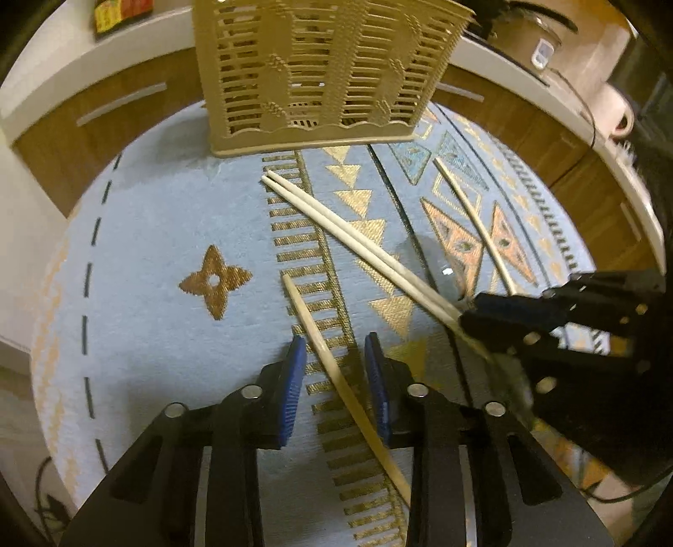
The spot at column 497, row 157 — depth? (in centimeters) Number only.
Answer:
24.1
how much farther is the spot at column 557, row 248 compared to the spot at column 360, row 73
(in centimeters) Number only.
Answer:
6.6
Compute the norm of the vector from the spot at column 360, row 73 to the spot at column 392, row 433. (in centimeters) Number only.
Answer:
19.9
Depth order question: does the spot at column 404, row 163 come after the spot at column 211, row 178 going away from the camera?
Answer:
Yes.
What depth would a depth sensor at the camera report for the spot at column 439, row 120? (in centimeters) Number only.
Answer:
24.5
Q: distance between the spot at column 497, row 157 and the spot at column 439, row 120? (in centimeters) Number only.
Answer:
8.3
Give me the range from the camera to the spot at column 392, row 433. (in centimeters) Number only.
Answer:
6.4
How far is the spot at column 211, row 178 located from the spot at column 557, row 248? (in centimeters) Number only.
Answer:
33.4
